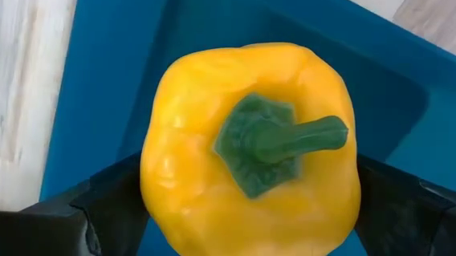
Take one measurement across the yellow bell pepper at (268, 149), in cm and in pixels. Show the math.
Physical span ≈ 6.6 cm
Edges: (143, 149), (356, 149)
Span in pixels = 356 - 143 = 213 px
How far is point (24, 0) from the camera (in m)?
0.14
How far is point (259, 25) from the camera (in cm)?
14.4
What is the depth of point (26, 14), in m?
0.15
